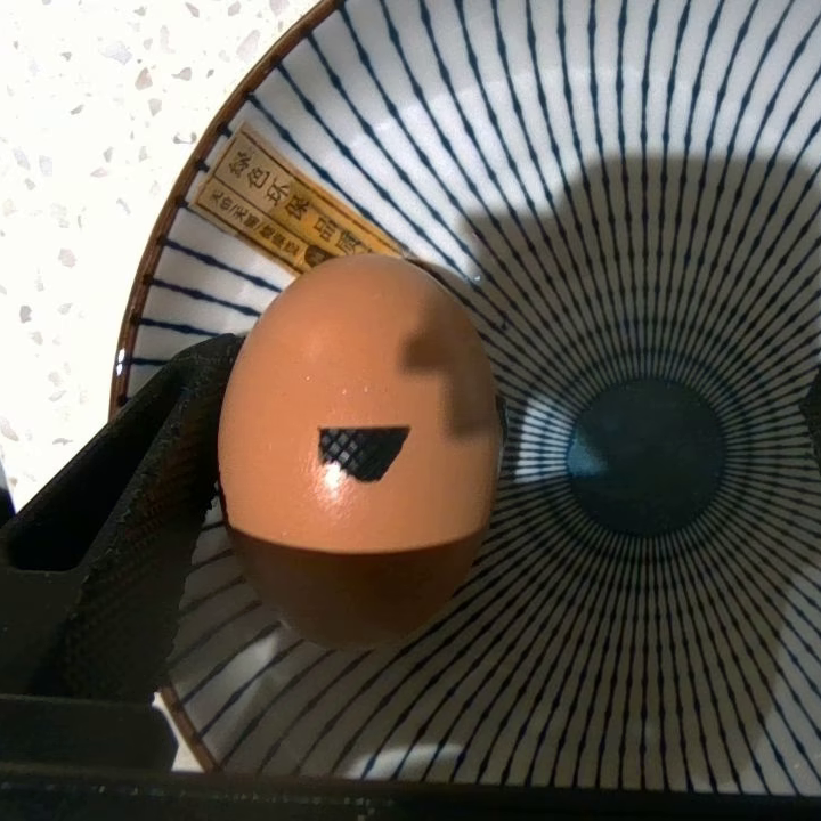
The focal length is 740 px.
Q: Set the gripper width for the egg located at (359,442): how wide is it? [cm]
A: 3.8 cm wide.
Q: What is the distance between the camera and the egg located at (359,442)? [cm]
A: I'd say 9.2 cm.
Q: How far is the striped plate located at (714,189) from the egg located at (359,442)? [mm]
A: approx 81 mm
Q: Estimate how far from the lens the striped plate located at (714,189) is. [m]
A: The depth is 0.130 m.
